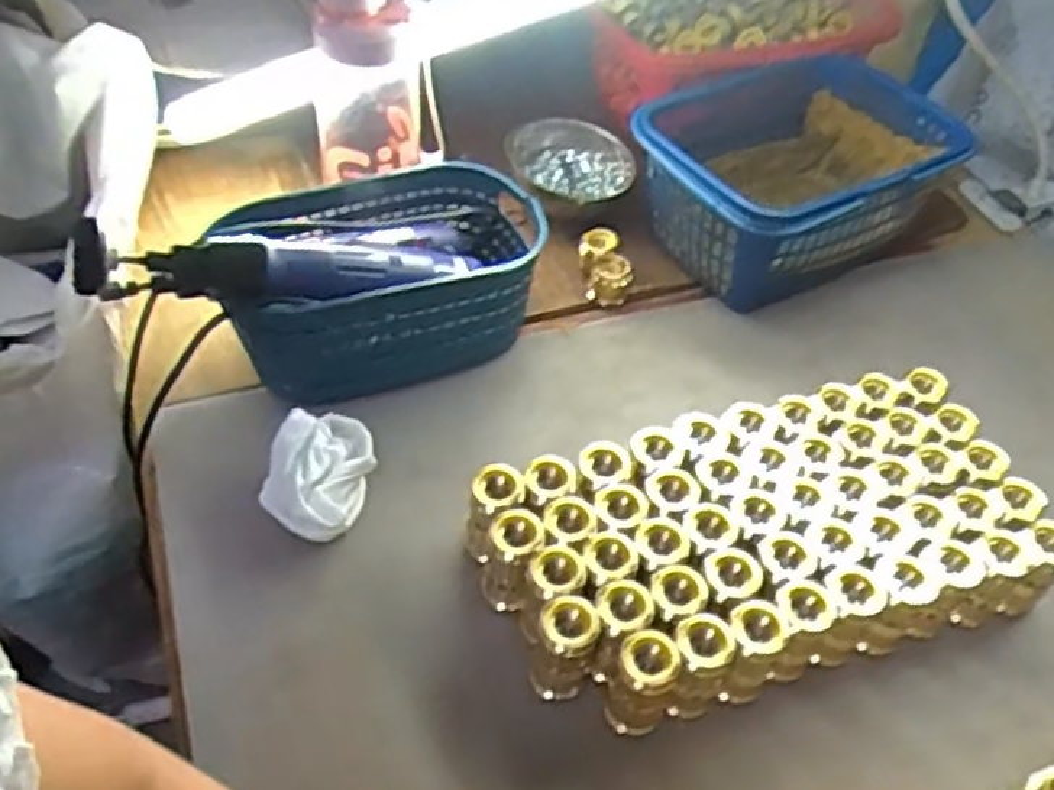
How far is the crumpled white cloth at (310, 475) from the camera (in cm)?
60.5
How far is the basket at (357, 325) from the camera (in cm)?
70.4
